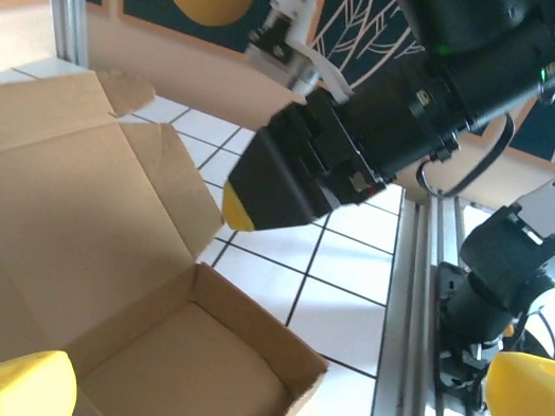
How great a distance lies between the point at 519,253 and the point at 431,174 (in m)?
0.36

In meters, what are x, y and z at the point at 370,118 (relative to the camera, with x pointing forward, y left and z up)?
(0.234, -0.051, 0.050)

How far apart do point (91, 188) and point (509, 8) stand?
0.32 m

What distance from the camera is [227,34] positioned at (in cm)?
72.2

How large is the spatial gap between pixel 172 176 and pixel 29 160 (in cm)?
12.1

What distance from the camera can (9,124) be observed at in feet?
1.06

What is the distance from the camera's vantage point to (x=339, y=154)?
0.738ft

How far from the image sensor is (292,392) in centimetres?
36.5

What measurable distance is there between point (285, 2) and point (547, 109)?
552mm

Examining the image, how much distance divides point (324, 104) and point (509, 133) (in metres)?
0.16

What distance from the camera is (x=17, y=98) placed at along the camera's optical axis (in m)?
0.33

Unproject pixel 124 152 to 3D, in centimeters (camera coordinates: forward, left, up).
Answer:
(38.1, 14.0, 5.0)

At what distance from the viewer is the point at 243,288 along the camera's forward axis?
452mm

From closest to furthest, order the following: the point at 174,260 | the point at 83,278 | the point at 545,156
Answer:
the point at 83,278
the point at 174,260
the point at 545,156

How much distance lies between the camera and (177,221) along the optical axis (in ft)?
1.29

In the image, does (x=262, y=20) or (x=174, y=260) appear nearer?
(x=174, y=260)

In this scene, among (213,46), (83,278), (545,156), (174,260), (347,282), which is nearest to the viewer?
(83,278)

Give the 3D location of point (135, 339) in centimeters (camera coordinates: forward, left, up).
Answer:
(37.1, 12.8, -11.8)

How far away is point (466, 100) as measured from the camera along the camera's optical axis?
21.7 centimetres

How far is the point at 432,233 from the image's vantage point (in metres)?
0.63

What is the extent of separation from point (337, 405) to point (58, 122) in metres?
0.34

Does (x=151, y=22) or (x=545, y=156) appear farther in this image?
(x=151, y=22)

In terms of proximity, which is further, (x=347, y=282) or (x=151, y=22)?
(x=151, y=22)
